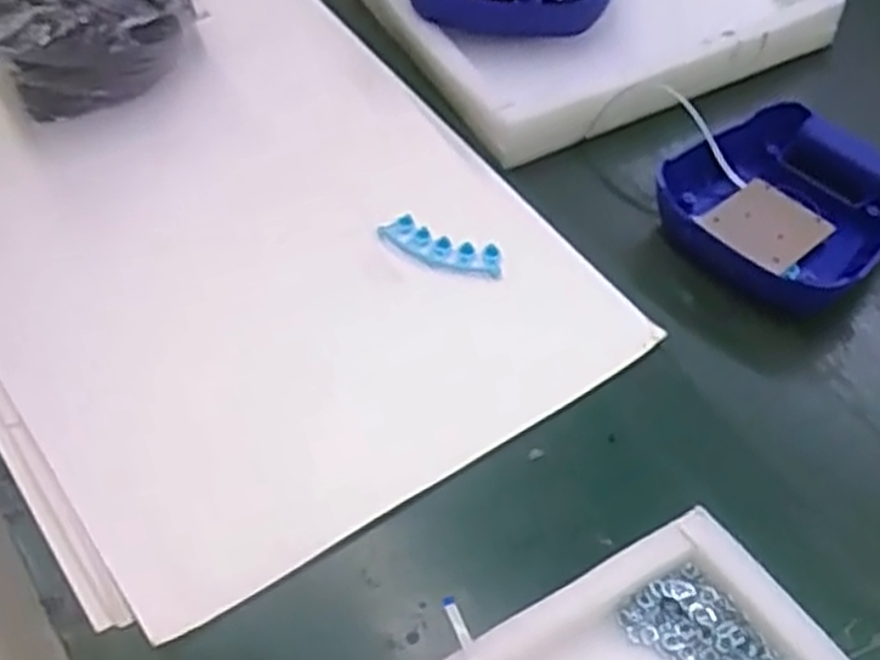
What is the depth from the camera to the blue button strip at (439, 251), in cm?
68.2
